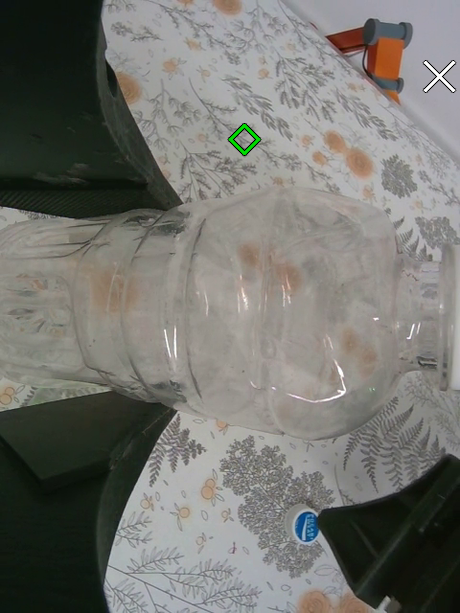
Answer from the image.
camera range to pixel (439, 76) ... 50 cm
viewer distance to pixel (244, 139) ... 43 cm
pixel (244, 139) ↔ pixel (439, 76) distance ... 30 cm
